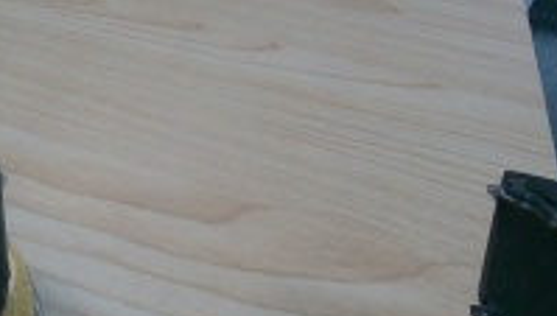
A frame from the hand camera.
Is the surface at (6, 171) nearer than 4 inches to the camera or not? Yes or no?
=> No.
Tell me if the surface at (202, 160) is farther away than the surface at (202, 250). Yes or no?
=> Yes.
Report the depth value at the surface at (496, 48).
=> 11.3 inches.
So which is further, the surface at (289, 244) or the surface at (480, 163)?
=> The surface at (480, 163).
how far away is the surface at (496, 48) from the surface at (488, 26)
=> 0.9 inches.
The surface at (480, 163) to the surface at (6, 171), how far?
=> 6.1 inches.
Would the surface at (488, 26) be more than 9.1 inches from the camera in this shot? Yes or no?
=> Yes.
